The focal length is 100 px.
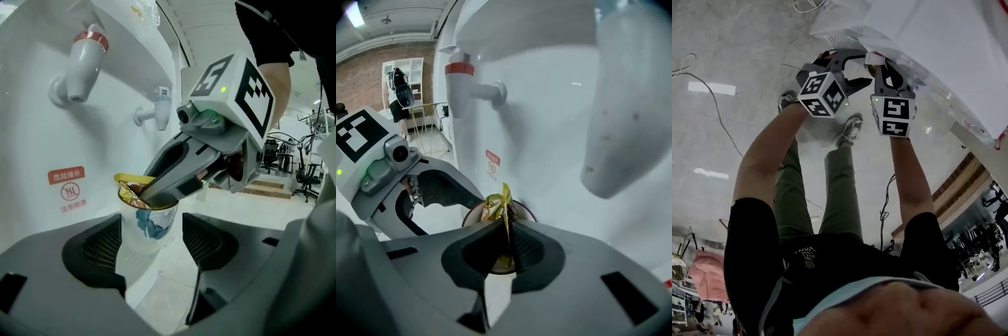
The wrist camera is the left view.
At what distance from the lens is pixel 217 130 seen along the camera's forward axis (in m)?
0.108

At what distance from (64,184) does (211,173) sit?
17.1cm

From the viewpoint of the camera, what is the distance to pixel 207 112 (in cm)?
11.6

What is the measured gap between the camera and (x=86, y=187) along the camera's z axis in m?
0.093

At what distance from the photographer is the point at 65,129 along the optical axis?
0.064m

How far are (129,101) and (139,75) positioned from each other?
2.02 inches

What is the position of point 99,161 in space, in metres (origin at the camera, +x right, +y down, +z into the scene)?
(-0.086, -0.009, 0.107)

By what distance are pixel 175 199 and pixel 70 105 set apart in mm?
163

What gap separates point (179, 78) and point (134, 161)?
5.686 feet

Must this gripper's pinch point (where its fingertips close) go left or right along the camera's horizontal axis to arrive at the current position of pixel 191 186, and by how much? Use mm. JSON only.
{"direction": "right", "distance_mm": 37}

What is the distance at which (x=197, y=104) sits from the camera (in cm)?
11.7

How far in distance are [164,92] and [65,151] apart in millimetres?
146

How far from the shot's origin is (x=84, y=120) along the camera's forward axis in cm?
8.2

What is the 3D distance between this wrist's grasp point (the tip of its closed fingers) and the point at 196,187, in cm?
5.4

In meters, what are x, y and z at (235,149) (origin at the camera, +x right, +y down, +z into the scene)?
(0.066, -0.018, 0.089)

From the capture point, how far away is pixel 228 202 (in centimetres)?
135.0

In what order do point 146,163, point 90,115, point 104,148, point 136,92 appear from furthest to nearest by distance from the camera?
point 146,163
point 136,92
point 104,148
point 90,115

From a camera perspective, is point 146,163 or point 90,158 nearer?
point 90,158

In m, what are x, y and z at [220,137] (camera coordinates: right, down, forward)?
(0.061, -0.034, 0.107)

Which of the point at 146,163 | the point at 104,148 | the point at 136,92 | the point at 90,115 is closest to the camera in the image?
the point at 90,115

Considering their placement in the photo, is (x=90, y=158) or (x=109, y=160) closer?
(x=90, y=158)

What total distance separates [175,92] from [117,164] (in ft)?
5.274

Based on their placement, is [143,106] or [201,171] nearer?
[201,171]

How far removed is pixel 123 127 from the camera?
0.436 ft

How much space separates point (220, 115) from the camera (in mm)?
104

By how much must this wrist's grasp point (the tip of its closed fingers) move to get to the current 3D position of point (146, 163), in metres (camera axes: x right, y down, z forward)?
(-0.036, -0.062, 0.088)

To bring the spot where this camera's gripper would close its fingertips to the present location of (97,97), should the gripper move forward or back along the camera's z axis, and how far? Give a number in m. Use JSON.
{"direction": "back", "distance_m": 0.022}
